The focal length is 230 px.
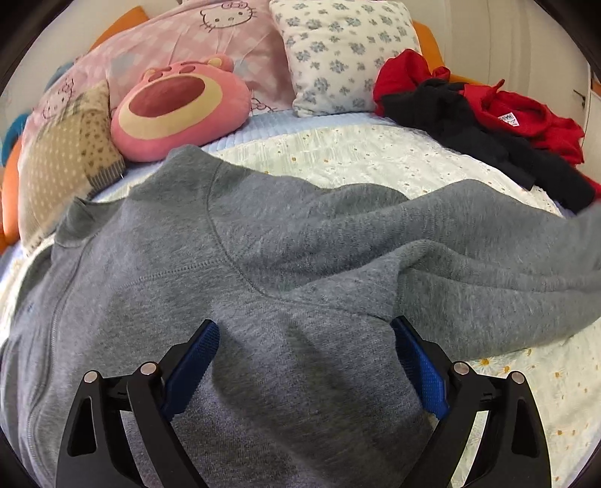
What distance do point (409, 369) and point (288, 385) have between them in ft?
0.16

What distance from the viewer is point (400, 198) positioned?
0.14m

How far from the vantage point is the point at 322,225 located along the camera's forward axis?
0.11 metres

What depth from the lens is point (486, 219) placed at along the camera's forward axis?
0.382 feet

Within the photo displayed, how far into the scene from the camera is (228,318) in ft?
0.33

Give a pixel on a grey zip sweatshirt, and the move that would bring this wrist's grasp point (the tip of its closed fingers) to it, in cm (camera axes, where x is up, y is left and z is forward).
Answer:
[180,270], offset (2.8, 6.7, -1.6)

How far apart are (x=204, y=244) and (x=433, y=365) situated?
5.00 inches

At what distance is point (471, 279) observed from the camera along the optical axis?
0.313 feet

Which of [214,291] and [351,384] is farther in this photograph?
[214,291]

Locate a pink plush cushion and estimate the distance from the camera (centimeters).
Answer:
(176, 105), 32.4 centimeters

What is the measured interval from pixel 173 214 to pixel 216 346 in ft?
0.35

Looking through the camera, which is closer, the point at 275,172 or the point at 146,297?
the point at 146,297

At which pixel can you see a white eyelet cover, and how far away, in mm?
[357, 158], 259 mm

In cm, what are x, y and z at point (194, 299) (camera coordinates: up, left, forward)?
(-2.1, 5.5, 10.7)

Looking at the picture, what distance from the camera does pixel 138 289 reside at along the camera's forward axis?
0.11 m

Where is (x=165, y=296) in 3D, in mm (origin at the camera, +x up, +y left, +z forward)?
(-21, 73, 107)

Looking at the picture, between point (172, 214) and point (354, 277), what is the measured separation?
5.37 inches

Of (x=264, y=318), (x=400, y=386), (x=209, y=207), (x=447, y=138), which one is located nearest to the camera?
(x=400, y=386)

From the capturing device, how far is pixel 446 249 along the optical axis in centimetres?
10.1

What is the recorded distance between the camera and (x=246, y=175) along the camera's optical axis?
0.654 ft
